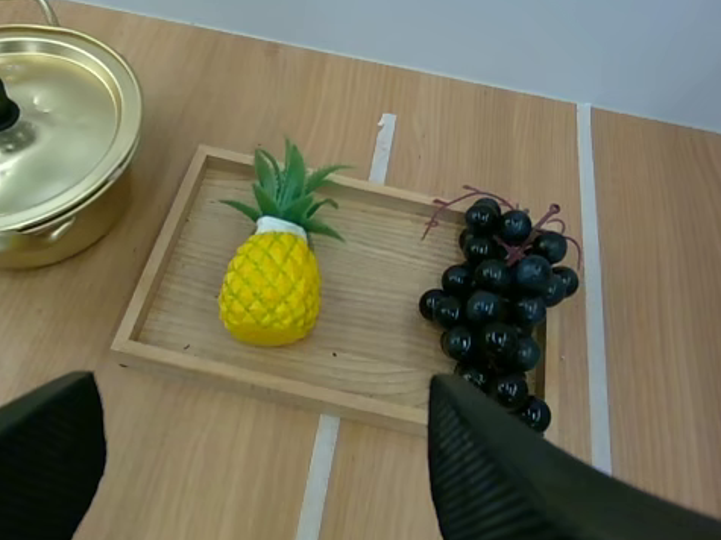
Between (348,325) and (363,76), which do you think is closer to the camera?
(348,325)

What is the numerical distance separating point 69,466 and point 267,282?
22.3cm

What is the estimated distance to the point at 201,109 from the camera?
462 millimetres

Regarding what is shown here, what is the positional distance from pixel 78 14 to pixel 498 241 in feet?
1.356

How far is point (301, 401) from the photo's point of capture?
34.8 cm

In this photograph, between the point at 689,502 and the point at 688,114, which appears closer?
the point at 689,502

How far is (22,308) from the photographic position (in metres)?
0.366

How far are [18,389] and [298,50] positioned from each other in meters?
0.344

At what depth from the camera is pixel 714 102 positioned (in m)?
0.493

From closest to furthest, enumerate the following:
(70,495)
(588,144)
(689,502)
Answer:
(70,495), (689,502), (588,144)

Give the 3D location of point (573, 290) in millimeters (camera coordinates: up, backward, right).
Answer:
(-12, -375, 132)

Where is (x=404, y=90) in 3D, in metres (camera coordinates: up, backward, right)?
(0.153, -0.498, 0.037)

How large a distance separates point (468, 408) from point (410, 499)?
266mm

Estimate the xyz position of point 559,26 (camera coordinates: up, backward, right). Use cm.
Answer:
(18.9, -45.4, 15.4)

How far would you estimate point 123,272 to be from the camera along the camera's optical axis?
387 millimetres

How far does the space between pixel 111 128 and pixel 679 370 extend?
0.400m

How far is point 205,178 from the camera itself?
42.0 centimetres

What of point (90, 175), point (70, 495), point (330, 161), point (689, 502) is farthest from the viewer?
point (330, 161)

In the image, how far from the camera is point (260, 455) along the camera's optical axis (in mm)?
344

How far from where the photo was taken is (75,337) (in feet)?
1.188

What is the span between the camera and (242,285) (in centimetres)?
32.5

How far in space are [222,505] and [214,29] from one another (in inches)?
15.43
